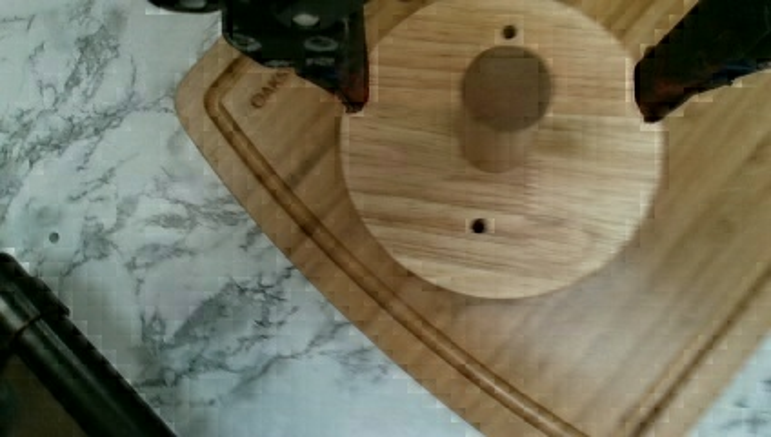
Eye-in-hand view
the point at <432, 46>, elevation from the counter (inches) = 1.6
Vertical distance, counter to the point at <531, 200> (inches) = 1.6
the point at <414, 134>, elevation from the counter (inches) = 1.6
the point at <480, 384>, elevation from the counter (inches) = 0.6
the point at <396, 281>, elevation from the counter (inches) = 0.6
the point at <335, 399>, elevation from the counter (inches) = 0.0
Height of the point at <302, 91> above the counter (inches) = 0.7
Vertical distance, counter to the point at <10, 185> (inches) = 0.0
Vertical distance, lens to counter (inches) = 11.4
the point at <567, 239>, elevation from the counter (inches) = 1.5
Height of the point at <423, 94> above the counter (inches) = 1.6
